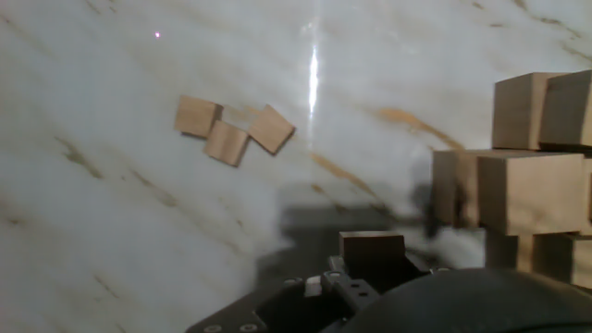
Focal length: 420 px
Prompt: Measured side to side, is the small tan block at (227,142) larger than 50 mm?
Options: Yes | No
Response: No

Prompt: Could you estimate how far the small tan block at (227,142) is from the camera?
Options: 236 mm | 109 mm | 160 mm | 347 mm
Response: 347 mm

